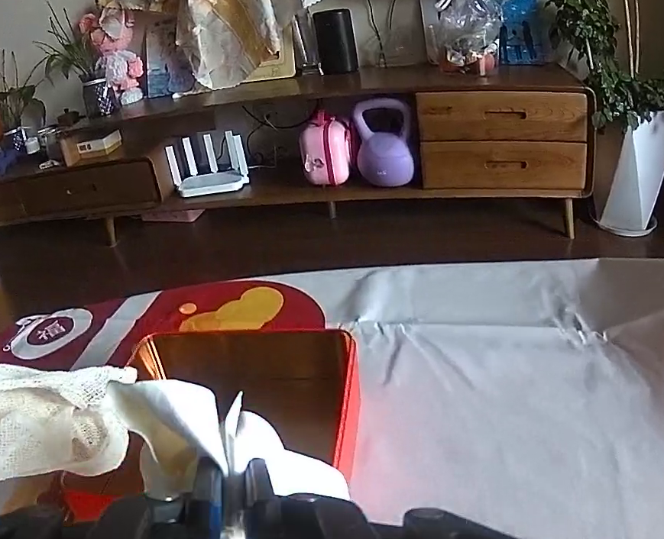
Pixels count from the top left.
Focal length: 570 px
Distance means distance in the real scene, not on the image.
Between the spot at (x=262, y=299) and the spot at (x=435, y=298), what's the distance?

0.18 m

How far off is the spot at (x=262, y=299) from whoever took this picture?

0.61 m

Please tell me whether the spot at (x=435, y=298) or the spot at (x=494, y=23) is farther from the camera.

the spot at (x=494, y=23)

